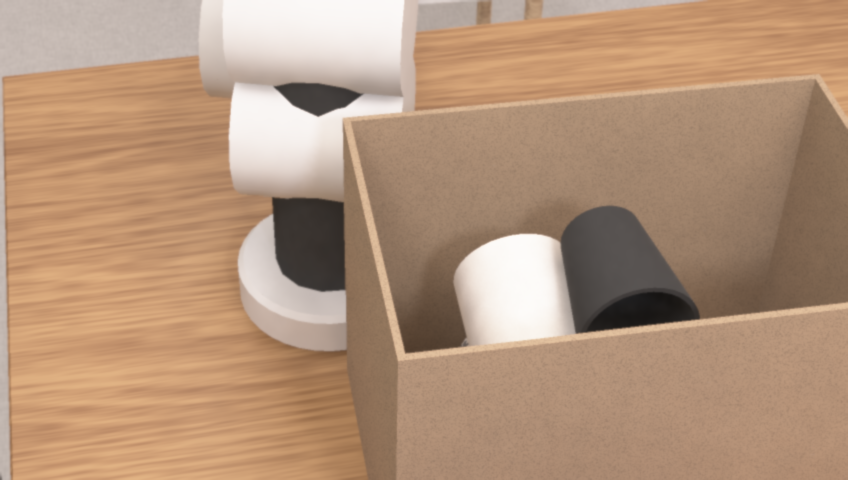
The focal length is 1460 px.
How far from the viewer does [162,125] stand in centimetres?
121.6

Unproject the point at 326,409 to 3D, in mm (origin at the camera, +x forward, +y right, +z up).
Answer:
(989, -66, -115)

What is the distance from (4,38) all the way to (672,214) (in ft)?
7.145

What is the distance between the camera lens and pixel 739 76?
128.7 cm

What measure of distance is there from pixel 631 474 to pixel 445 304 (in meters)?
0.212

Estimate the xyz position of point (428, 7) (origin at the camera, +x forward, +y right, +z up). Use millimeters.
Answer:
(2985, 9, 475)

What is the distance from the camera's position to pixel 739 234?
3.247ft

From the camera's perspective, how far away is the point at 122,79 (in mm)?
1263

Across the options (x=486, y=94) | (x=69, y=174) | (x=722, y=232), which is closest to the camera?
(x=722, y=232)

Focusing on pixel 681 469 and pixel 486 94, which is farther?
pixel 486 94

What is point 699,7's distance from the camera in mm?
1367

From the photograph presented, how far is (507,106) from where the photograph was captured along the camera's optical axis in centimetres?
88.1

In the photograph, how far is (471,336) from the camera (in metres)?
0.861

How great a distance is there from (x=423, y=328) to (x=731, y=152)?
0.776ft

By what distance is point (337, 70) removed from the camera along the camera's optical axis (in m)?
0.894

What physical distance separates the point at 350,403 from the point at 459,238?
14.2 cm

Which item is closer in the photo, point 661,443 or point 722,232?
point 661,443
